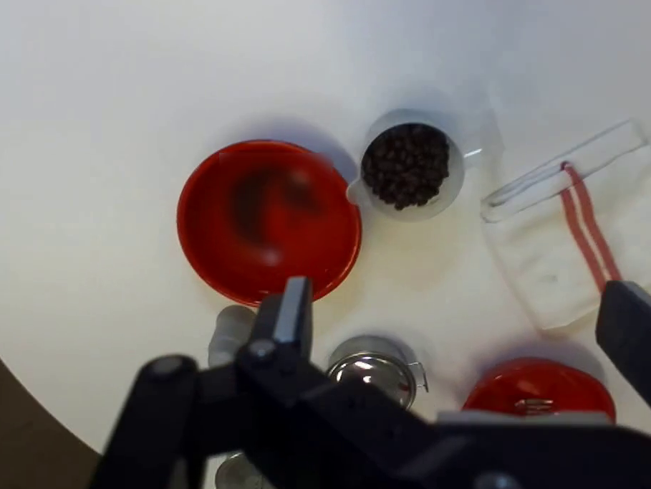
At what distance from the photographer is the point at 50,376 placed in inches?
25.35

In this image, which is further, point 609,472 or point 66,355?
point 66,355

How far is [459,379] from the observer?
0.607 metres

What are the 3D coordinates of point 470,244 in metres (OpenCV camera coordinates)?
(0.149, 0.000, 0.529)

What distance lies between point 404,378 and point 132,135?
14.72 inches

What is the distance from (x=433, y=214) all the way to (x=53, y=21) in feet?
1.234

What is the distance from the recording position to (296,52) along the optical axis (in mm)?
459

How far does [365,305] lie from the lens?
0.569 m

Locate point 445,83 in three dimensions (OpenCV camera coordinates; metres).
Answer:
(0.107, -0.143, 0.461)

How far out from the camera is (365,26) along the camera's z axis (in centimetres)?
44.6

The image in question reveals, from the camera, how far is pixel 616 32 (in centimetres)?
43.6

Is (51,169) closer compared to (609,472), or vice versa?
(609,472)

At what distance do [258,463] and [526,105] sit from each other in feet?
1.431

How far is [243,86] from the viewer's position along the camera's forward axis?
1.558 feet

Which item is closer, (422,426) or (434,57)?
(422,426)

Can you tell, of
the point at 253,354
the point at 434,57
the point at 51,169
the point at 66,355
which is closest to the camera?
the point at 253,354

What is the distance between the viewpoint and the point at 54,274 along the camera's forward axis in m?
0.580

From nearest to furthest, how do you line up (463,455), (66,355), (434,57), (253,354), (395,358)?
(463,455), (253,354), (434,57), (395,358), (66,355)

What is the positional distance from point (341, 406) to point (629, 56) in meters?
0.478

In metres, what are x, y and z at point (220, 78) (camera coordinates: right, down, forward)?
(-0.093, -0.148, 0.473)

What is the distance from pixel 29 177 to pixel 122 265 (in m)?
0.122

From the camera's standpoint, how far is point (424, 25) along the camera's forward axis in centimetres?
44.2

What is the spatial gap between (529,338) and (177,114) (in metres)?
0.436
